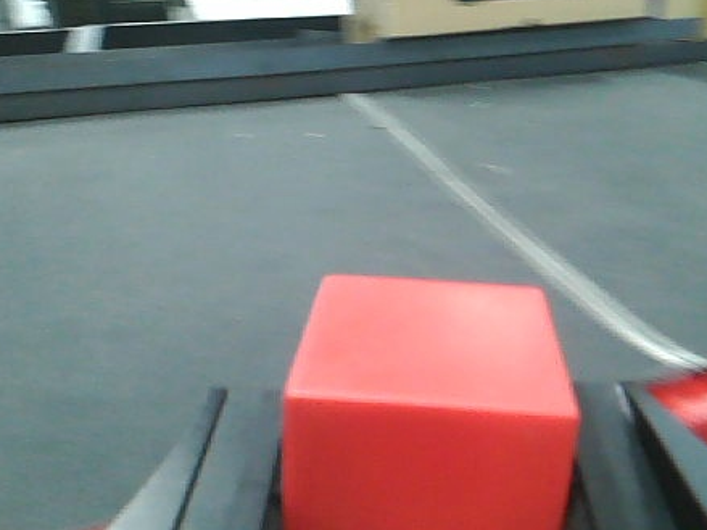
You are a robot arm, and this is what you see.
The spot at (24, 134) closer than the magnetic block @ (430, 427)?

No

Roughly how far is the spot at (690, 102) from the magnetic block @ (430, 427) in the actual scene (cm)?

About 127.9cm apart.

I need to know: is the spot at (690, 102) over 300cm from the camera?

No

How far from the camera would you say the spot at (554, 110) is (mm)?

The spot at (554, 110) sits about 1209mm away.

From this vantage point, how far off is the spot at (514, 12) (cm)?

I'd say 141.7cm.

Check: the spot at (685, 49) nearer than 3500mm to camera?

Yes

